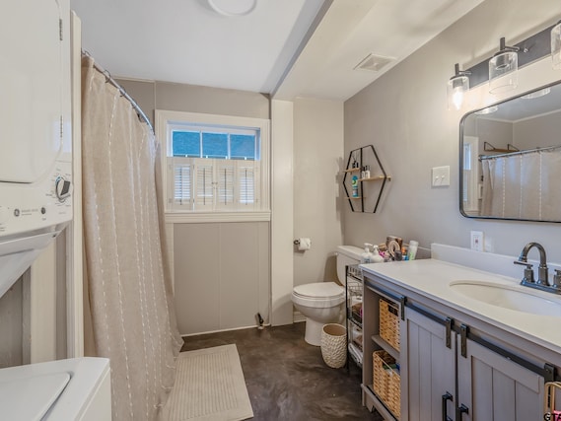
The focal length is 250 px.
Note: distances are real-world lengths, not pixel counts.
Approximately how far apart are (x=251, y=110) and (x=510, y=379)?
238 centimetres

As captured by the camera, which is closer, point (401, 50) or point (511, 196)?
point (511, 196)

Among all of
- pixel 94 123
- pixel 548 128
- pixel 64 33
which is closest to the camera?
pixel 64 33

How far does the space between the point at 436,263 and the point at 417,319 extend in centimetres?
53

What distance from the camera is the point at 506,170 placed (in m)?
1.33

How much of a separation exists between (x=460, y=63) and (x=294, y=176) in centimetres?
146

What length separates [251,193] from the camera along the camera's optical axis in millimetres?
2426

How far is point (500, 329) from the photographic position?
2.76ft

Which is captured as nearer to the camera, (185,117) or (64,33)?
(64,33)

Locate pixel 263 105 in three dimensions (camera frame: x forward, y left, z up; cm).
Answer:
(242, 17, 101)

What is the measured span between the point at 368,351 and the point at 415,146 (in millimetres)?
1391

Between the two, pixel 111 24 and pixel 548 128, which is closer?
pixel 548 128

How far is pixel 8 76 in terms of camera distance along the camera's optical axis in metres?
0.43

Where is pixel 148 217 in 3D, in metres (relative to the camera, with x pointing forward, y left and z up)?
(1.57, 0.86, -0.04)

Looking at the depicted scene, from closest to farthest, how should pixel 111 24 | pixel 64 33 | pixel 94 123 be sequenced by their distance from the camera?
pixel 64 33
pixel 94 123
pixel 111 24

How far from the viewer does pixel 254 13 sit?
140cm

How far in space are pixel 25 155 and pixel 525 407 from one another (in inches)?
57.0

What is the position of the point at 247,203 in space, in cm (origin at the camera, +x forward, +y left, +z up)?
(242, 32, 7)

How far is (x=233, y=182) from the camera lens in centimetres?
237

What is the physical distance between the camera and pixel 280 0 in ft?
4.33

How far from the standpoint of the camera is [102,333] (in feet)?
2.95

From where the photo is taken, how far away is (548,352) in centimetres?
73

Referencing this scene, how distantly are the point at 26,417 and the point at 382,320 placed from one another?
4.86 ft
